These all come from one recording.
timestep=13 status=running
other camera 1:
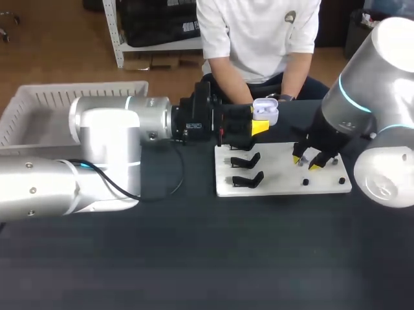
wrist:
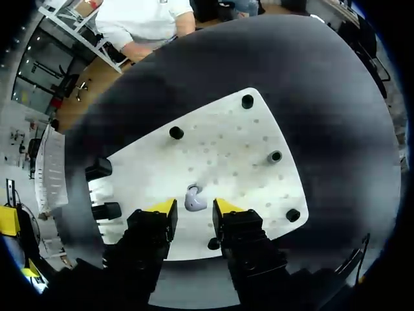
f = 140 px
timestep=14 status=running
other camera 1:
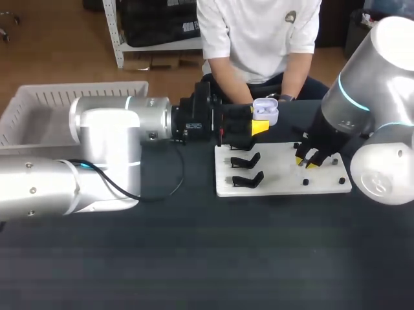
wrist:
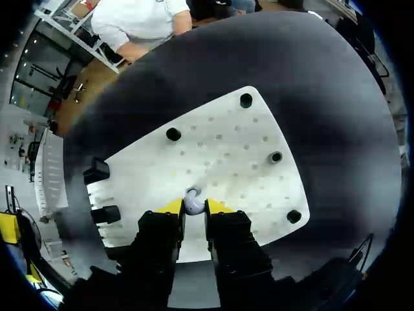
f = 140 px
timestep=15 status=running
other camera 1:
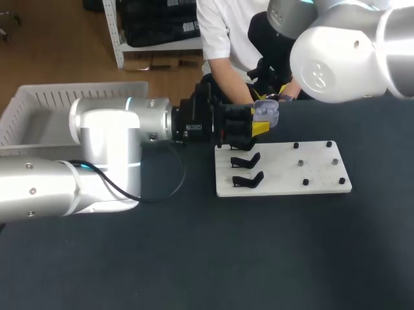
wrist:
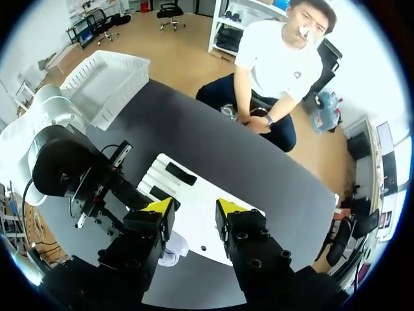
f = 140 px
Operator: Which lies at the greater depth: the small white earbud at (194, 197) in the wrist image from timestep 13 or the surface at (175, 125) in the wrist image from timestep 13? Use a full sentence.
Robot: Between the small white earbud at (194, 197) in the wrist image from timestep 13 and the surface at (175, 125) in the wrist image from timestep 13, the greater distance from the camera belongs to the surface at (175, 125) in the wrist image from timestep 13.
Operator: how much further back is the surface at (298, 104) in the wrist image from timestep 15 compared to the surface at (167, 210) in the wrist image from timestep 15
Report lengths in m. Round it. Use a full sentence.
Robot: Depth-wise, the surface at (298, 104) in the wrist image from timestep 15 exceeds the surface at (167, 210) in the wrist image from timestep 15 by 1.32m.
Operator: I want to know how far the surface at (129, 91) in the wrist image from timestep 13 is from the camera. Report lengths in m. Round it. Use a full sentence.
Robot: In camera coordinates, the surface at (129, 91) in the wrist image from timestep 13 has a depth of 0.20m.
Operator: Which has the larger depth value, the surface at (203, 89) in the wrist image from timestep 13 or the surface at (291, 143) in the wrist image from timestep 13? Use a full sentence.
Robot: Out of the surface at (203, 89) in the wrist image from timestep 13 and the surface at (291, 143) in the wrist image from timestep 13, the one further from the camera is the surface at (203, 89) in the wrist image from timestep 13.
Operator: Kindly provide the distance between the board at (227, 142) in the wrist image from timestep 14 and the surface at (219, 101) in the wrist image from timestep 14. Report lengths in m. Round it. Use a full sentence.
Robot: The real-world distance between the board at (227, 142) in the wrist image from timestep 14 and the surface at (219, 101) in the wrist image from timestep 14 is approximately 0.04m.
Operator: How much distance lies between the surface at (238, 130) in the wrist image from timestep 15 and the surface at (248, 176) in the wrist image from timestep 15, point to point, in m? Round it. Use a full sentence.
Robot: The straight-line distance between the surface at (238, 130) in the wrist image from timestep 15 and the surface at (248, 176) in the wrist image from timestep 15 is 0.13m.
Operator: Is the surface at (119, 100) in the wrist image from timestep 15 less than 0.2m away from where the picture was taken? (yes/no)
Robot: No
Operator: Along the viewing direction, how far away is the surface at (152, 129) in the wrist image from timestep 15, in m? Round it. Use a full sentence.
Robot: The surface at (152, 129) in the wrist image from timestep 15 sits 0.33m from the camera.
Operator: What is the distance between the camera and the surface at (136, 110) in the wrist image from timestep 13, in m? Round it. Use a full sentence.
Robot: Measured from the camera, the surface at (136, 110) in the wrist image from timestep 13 is 0.18m away.
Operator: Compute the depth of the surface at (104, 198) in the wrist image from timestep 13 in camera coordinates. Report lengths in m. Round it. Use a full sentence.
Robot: The depth of the surface at (104, 198) in the wrist image from timestep 13 is 0.16m.
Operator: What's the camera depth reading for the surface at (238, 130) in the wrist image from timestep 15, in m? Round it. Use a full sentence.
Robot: Looking through the camera, the surface at (238, 130) in the wrist image from timestep 15 is about 0.35m away.
